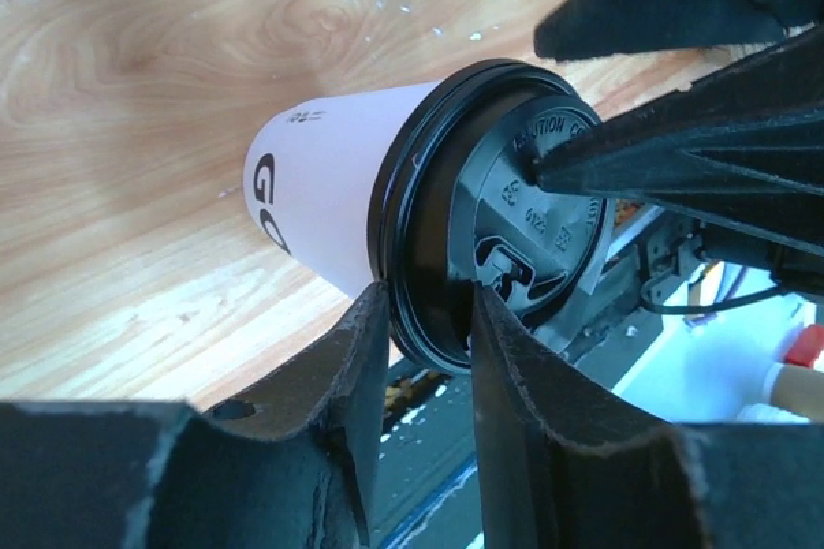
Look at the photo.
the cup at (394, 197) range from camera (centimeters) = 14
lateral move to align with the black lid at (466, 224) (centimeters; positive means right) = 1
